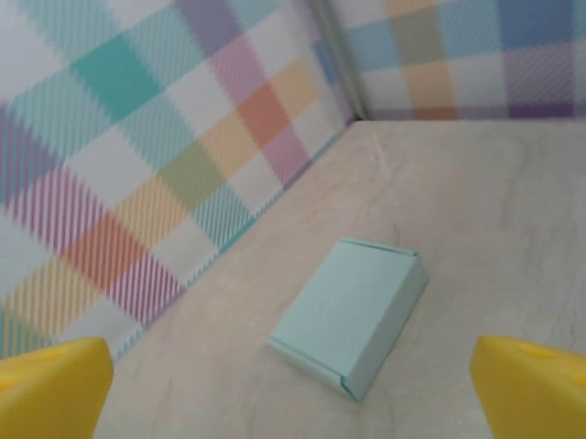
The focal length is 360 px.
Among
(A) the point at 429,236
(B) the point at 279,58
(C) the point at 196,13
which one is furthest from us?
(B) the point at 279,58

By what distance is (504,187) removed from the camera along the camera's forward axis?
1.424 ft

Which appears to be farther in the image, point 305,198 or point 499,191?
point 305,198

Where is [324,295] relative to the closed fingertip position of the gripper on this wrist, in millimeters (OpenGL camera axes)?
(38, -45, -291)

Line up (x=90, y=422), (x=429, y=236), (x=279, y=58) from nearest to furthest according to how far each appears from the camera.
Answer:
(x=90, y=422)
(x=429, y=236)
(x=279, y=58)

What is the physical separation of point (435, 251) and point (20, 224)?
512 millimetres

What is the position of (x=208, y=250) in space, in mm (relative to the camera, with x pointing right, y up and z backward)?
(-139, -52, -629)

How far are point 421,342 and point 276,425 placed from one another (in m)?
0.16

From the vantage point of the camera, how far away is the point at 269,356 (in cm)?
41.0

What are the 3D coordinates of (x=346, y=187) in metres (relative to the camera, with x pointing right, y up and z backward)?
(0.096, 0.055, -0.588)

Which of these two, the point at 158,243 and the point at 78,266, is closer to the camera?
the point at 78,266

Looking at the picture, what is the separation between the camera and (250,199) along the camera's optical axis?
0.67 metres

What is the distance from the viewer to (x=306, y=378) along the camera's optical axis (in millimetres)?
368

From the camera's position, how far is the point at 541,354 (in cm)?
7.8

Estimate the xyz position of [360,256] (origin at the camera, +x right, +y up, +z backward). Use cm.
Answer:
(8.1, -4.0, -40.1)

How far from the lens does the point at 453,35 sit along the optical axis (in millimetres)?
563

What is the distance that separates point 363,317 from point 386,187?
254 millimetres

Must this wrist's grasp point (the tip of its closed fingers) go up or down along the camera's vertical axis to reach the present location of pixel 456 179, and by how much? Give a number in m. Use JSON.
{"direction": "up", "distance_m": 0.091}

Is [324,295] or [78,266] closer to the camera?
[324,295]

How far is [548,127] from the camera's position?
1.562ft

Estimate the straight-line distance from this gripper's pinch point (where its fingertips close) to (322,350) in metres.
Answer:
0.26

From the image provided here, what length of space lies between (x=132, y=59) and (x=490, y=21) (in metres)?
0.52

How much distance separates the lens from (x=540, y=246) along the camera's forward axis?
0.36 meters

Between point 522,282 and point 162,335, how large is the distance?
45.8cm

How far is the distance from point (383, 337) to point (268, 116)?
45.7 cm

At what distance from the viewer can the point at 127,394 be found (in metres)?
0.47

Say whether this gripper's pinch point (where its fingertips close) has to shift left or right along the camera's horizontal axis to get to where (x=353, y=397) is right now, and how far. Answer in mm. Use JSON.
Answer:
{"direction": "right", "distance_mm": 59}
